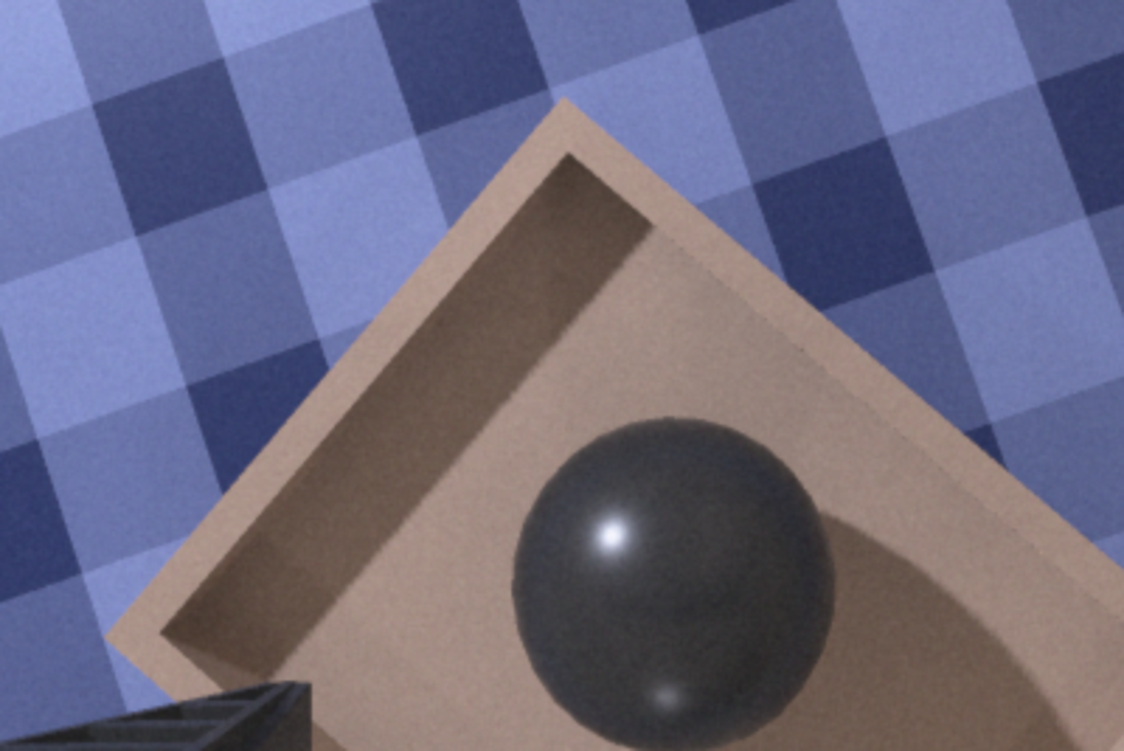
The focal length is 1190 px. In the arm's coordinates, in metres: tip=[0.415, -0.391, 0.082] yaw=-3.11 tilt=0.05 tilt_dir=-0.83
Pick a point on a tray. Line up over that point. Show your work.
Tray: at (571, 355)
Where the gripper would land: (747, 620)
Offset right in the picture ≈ -0.032 m
Offset up in the picture ≈ 0.035 m
Picture right, in the arm's axes = (cos(yaw), sin(yaw)) = (cos(-3.11), sin(-3.11)) = (-1.000, -0.032)
Picture up, in the arm's axes = (-sin(yaw), cos(yaw)) = (0.032, -1.000)
Move = offset right * picture right + offset up * picture up = -0.032 * (-1.000, -0.032) + 0.035 * (0.032, -1.000) = (0.033, -0.034) m
New position = tip + move = (0.415, -0.391) + (0.033, -0.034) = (0.448, -0.425) m
Length of the move = sqrt(0.033^2 + (-0.034)^2) = 0.047 m
Lined up before the move (within 0.02 m)? 0.047 >= 0.02, so no
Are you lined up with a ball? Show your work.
Ball: at (672, 586)
Where the gripper would land: (747, 620)
Offset right in the picture ≈ -0.011 m
Offset up in the picture ≈ 0.005 m
Picture right, in the arm's axes = (cos(yaw), sin(yaw)) = (cos(-3.11), sin(-3.11)) = (-1.000, -0.032)
Picture up, in the arm's axes = (-sin(yaw), cos(yaw)) = (0.032, -1.000)
Move = offset right * picture right + offset up * picture up = -0.011 * (-1.000, -0.032) + 0.005 * (0.032, -1.000) = (0.011, -0.005) m
New position = tip + move = (0.415, -0.391) + (0.011, -0.005) = (0.426, -0.396) m
Length of the move = sqrt(0.011^2 + (-0.005)^2) = 0.012 m
Lined up (within 0.02 m)? 0.012 < 0.02, so yes
